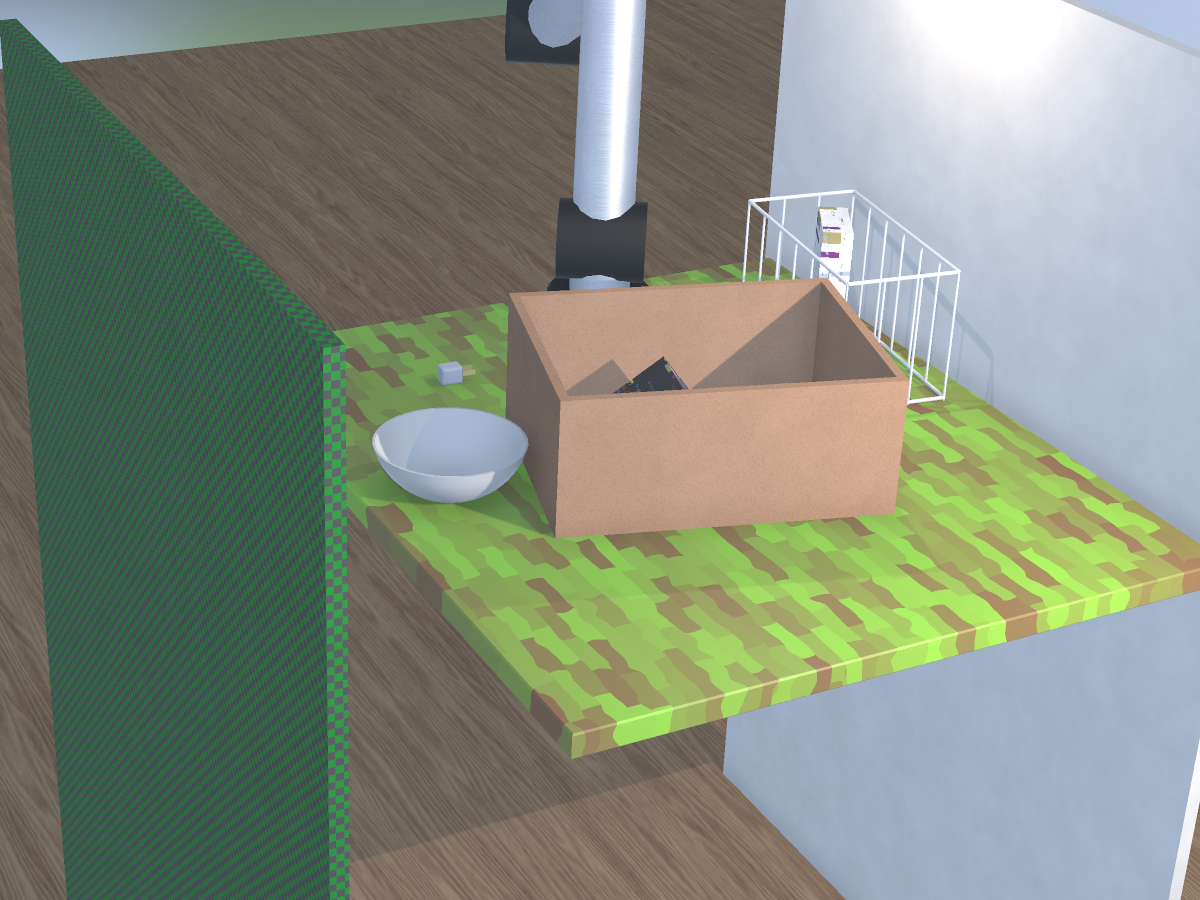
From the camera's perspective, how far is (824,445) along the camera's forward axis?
8.472ft

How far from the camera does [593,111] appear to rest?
9.838 ft

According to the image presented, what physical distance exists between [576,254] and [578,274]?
3.7 cm

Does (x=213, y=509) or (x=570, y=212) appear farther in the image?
(x=570, y=212)

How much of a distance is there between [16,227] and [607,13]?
2.611 ft

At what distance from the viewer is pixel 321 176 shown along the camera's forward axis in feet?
20.20

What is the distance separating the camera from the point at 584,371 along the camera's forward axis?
9.183 ft

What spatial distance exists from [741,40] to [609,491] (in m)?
5.11

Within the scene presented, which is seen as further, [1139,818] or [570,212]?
[570,212]

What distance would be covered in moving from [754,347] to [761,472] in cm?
29.9

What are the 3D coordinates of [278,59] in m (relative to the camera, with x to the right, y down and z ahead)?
(-0.990, -1.202, 7.055)

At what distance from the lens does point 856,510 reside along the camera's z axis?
2.63m

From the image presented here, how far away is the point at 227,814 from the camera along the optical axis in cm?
240.4

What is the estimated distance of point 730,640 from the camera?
7.813ft

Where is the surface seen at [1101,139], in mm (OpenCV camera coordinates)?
(577, -357, 2637)

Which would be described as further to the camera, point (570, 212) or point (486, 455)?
point (570, 212)

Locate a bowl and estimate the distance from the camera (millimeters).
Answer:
(450, 452), 2704 millimeters

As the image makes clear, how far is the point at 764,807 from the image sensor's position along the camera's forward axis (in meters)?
3.65
